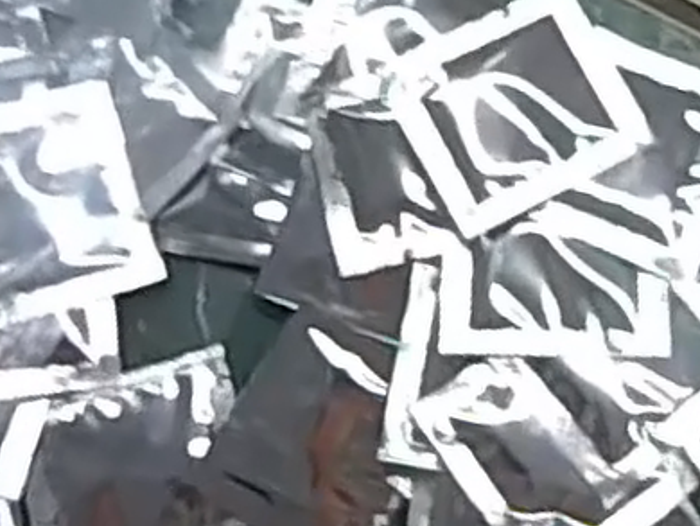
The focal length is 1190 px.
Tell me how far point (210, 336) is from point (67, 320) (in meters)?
0.05

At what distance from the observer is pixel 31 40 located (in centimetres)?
41.7

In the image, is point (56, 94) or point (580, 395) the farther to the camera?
point (56, 94)

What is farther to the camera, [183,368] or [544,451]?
[183,368]

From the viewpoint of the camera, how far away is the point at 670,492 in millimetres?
365

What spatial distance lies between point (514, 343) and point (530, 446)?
32 millimetres

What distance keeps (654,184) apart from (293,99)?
4.80 inches

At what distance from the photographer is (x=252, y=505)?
392 mm

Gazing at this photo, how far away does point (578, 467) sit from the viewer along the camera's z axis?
361mm

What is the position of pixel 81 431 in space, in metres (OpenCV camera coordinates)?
(-0.085, 0.054, 0.396)

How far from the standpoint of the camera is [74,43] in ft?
1.38

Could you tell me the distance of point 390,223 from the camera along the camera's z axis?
0.38 metres

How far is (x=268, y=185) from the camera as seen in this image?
40.2 cm

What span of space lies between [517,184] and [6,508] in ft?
0.63

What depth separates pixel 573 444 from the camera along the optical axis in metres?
0.36

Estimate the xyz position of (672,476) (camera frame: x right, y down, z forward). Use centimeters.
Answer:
(10.0, 6.7, 36.6)

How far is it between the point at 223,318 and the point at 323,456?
5.7 cm

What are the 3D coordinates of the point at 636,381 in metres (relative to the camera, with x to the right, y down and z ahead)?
(0.089, 0.037, 0.364)

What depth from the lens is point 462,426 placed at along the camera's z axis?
367 millimetres

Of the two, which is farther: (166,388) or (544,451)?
(166,388)

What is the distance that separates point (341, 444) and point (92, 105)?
5.54 inches
